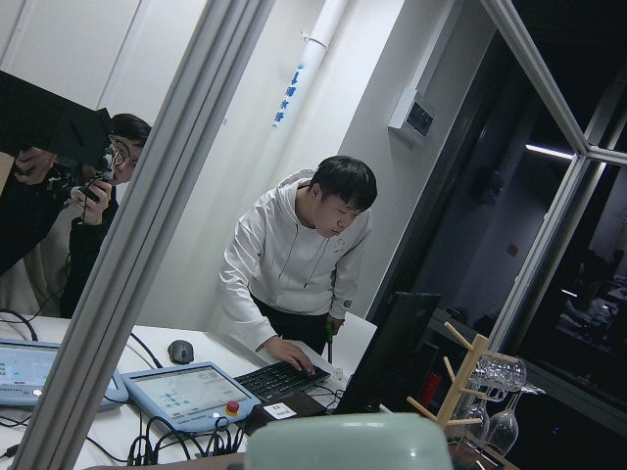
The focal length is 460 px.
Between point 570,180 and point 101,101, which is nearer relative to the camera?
point 570,180

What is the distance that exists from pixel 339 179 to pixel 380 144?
1.406m

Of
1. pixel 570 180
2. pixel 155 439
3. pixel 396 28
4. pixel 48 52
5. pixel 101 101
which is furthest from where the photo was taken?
pixel 396 28

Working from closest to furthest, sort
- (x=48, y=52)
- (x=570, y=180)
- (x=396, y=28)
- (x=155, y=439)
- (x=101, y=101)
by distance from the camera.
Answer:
1. (x=155, y=439)
2. (x=570, y=180)
3. (x=48, y=52)
4. (x=101, y=101)
5. (x=396, y=28)

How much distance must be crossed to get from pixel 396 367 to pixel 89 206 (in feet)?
3.017

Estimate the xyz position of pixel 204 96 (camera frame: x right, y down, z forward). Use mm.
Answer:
(-121, -156, 504)

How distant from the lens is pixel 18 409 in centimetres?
80.4

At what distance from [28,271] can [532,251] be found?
4.885ft

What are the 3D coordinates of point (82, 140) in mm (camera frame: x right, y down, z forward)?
(-511, -215, 1007)

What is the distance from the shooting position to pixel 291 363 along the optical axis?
1498 millimetres

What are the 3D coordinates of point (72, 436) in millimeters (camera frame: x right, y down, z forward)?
(-288, 238, 543)

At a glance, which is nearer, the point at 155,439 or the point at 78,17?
the point at 155,439

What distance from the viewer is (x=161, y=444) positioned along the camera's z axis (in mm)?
867

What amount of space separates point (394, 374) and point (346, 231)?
26.16 inches

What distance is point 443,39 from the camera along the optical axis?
105.92 inches

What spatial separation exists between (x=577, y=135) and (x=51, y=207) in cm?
145.4

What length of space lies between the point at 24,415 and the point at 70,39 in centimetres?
187.2

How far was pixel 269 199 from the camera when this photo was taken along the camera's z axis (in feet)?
5.462

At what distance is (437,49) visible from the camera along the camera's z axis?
2.680m

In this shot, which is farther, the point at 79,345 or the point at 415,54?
the point at 415,54

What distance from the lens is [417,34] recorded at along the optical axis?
2604mm

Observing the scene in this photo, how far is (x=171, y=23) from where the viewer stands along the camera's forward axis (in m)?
2.362

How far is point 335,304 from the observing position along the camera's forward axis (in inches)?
79.90
